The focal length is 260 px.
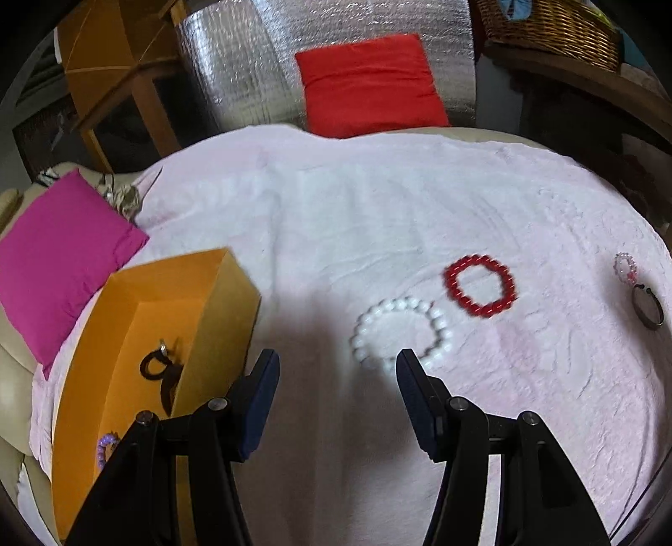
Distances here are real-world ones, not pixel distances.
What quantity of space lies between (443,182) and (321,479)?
34.0cm

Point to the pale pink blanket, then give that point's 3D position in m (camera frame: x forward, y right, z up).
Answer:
(378, 209), at (0.279, 0.048, 0.089)

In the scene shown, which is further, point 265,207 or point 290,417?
point 265,207

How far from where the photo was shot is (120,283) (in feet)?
0.76

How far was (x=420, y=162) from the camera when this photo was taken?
0.34 meters

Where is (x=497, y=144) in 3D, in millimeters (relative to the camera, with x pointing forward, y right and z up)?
(360, 308, 273)

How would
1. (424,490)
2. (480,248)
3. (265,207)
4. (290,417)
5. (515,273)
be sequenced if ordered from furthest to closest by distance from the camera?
1. (265,207)
2. (480,248)
3. (515,273)
4. (290,417)
5. (424,490)

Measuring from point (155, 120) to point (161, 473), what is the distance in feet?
3.15

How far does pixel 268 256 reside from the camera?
0.26m

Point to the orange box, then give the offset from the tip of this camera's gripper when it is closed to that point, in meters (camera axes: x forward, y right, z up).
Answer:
(223,319), offset (0.036, -0.078, 0.014)

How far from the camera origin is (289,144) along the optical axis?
0.45 metres

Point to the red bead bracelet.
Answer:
(481, 286)

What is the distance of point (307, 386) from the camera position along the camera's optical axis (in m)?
0.17

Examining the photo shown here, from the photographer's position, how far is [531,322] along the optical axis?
15.5cm

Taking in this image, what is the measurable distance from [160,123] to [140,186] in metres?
0.33

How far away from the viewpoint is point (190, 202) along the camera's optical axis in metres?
0.46

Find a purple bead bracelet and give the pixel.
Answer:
(102, 444)

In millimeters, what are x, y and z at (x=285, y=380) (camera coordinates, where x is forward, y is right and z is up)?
(171, -35, -65)

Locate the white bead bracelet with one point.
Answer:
(399, 331)

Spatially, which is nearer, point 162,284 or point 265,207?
point 162,284

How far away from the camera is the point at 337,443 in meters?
0.14

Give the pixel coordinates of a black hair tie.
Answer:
(153, 366)

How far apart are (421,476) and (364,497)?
0.04 metres
